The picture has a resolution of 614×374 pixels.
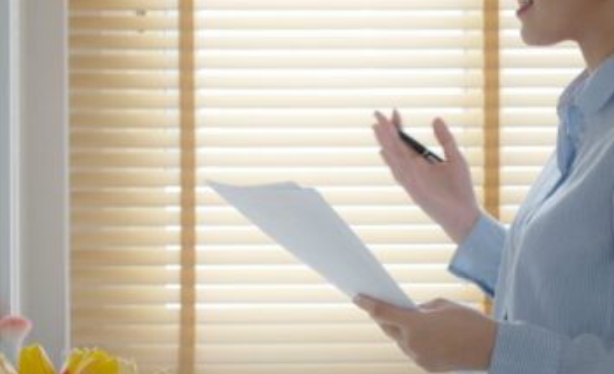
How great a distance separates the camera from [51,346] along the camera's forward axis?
2.95 metres

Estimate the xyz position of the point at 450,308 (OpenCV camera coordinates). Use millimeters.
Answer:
(164, 139, 1580)

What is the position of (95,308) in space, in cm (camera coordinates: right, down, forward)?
(-45, 26, 295)

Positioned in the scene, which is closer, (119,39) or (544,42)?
(544,42)

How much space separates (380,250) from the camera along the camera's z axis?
9.75 ft

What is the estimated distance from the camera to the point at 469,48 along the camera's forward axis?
293cm

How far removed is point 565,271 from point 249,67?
4.76 feet

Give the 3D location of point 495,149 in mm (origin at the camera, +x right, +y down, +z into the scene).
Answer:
(406, -81, 2947)

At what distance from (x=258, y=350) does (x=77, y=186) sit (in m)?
0.52

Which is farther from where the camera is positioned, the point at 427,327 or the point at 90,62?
the point at 90,62

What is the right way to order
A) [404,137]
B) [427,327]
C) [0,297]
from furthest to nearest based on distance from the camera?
[0,297]
[404,137]
[427,327]

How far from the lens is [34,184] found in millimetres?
2936

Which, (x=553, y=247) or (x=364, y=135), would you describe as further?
(x=364, y=135)

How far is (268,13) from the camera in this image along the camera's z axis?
9.74 ft

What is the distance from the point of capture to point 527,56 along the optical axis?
9.72 ft

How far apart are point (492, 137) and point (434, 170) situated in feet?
3.04

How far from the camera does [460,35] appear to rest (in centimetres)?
296

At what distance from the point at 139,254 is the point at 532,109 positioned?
2.98ft

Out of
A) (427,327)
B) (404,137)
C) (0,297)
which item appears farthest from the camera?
(0,297)

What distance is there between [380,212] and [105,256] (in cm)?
59

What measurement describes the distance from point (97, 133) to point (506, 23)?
906 millimetres

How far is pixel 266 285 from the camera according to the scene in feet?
9.81

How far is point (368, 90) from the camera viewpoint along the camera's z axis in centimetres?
295
